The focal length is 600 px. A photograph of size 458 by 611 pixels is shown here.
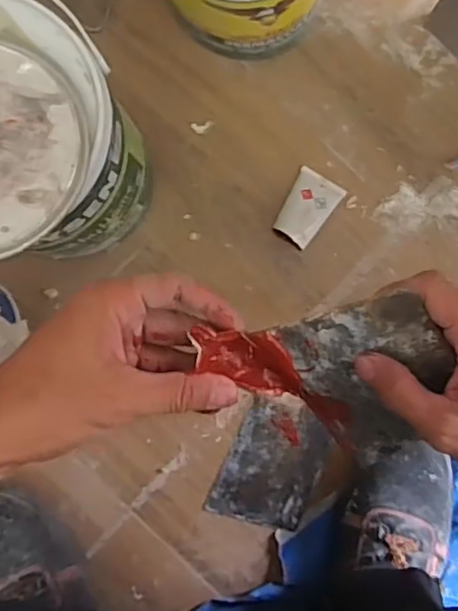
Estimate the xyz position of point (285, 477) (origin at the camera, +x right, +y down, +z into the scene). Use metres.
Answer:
(0.061, 0.172, 0.621)

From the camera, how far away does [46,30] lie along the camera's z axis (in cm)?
40.8

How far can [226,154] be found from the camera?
62.2 centimetres

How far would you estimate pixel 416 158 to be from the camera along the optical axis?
609 millimetres

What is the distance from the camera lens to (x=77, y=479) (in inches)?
24.93

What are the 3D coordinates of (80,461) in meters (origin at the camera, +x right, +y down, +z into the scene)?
(-0.139, 0.150, 0.634)

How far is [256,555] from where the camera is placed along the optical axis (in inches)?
24.53

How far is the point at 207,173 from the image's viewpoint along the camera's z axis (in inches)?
24.33

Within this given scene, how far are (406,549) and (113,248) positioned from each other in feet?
1.313

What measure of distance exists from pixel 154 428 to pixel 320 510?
0.185 metres

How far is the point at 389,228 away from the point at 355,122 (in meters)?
0.119

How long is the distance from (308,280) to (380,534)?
25.1cm

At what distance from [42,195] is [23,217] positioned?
18mm

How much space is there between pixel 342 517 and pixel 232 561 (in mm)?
120

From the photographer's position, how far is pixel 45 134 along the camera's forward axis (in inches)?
16.08

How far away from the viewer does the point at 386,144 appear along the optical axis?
2.006 feet

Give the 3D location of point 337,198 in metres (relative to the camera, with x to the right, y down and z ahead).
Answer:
(0.114, -0.112, 0.605)

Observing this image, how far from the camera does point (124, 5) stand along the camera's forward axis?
632 millimetres
